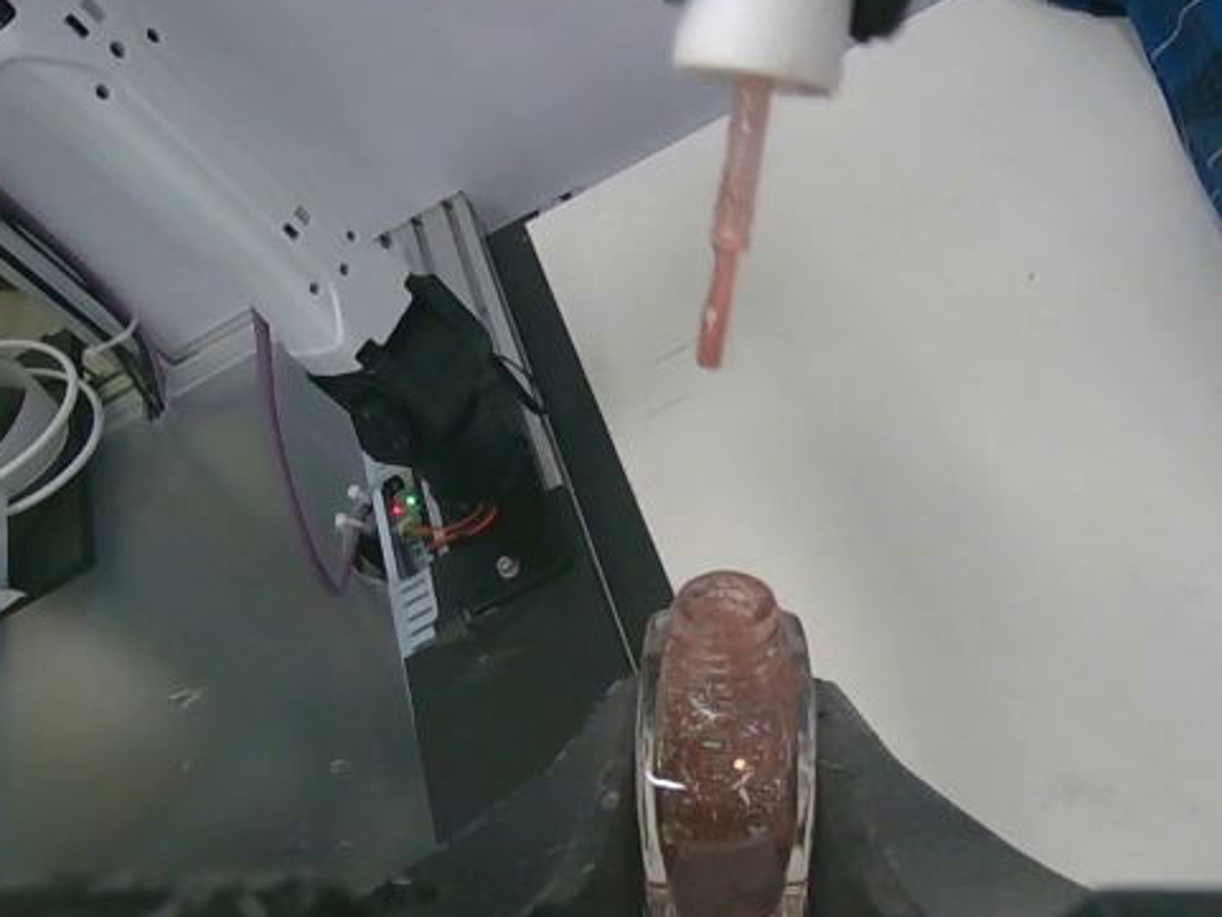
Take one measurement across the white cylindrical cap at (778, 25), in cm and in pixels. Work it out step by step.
Real size ≈ 1.5 cm
Edge pixels: (681, 17), (846, 31)
Size in the image = √((846 − 681)² + (31 − 17)²) = 166 px
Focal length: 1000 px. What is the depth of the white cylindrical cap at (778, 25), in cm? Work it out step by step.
Distance = focal length × real size / size in the image = 1000 × 1.5 / 166 = 9.0 cm
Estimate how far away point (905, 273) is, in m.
0.620
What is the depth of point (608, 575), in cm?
57.3
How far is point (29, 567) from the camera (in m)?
0.717
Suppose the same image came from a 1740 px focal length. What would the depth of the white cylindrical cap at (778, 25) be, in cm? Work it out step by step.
Distance = focal length × real size / size in the image = 1740 × 1.5 / 166 = 15.7 cm
